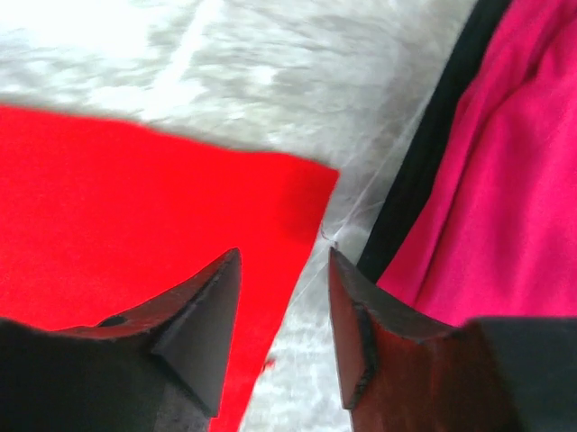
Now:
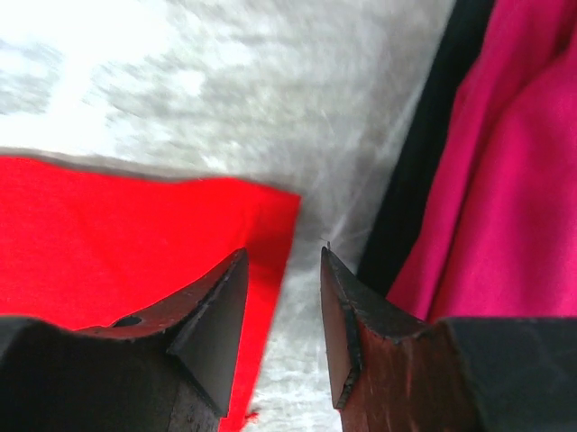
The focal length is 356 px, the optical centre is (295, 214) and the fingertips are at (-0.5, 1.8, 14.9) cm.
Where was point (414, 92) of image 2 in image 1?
[425, 98]
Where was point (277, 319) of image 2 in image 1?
[302, 274]
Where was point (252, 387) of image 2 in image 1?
[274, 336]
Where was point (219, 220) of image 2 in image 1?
[269, 186]
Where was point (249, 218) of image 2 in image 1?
[293, 188]
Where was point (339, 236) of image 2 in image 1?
[358, 206]
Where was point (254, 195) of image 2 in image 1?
[299, 168]
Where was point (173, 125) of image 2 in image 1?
[246, 106]
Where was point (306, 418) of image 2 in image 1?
[312, 369]
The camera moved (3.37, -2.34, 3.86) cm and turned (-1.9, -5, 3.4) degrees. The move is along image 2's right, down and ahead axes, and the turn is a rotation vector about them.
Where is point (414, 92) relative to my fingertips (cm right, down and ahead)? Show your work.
Match in image 1: (425, 98)
Lens distortion: small
With the camera's turn undone = (425, 98) rotated by (1.9, 5, -3.4) degrees = (455, 71)
Disparity in x = 455 - 414 = 41 px
Pixels from centre = 455 - 295 = 160 px
Depth = (focal length · move right - pixels from centre · move ahead) / disparity = (356 · 3.37 - 160 · 3.86) / 41 = (1199.72 - 617.6) / 41 = 582.12 / 41 = 14.2 cm
Right of the camera = (x - centre x) · depth / focal length = (414 - 295) · 14.2 / 356 = 4.7 cm
Down from the camera = (y - centre y) · depth / focal length = (92 - 214) · 14.2 / 356 = -4.9 cm
From the fingertips = (right, down, depth) - fingertips = (4.7, -4.9, 14.2) - (-0.5, 1.8, 14.9) = (5.2, -6.7, -0.7) cm
Is that point where the fingertips would close? no
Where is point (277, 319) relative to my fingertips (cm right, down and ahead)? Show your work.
Match in image 1: (302, 274)
Lens distortion: small
With the camera's turn undone = (302, 274) rotated by (1.9, 5, -3.4) degrees = (336, 261)
Disparity in x = 336 - 277 = 59 px
Pixels from centre = 336 - 295 = 41 px
Depth = (focal length · move right - pixels from centre · move ahead) / disparity = (356 · 3.37 - 41 · 3.86) / 59 = (1199.72 - 158.26) / 59 = 1041.46 / 59 = 17.7 cm
Right of the camera = (x - centre x) · depth / focal length = (277 - 295) · 17.7 / 356 = -0.9 cm
Down from the camera = (y - centre y) · depth / focal length = (319 - 214) · 17.7 / 356 = 5.2 cm
From the fingertips = (right, down, depth) - fingertips = (-0.9, 5.2, 17.7) - (-0.5, 1.8, 14.9) = (-0.4, 3.4, 2.8) cm
Is that point where the fingertips would close? no
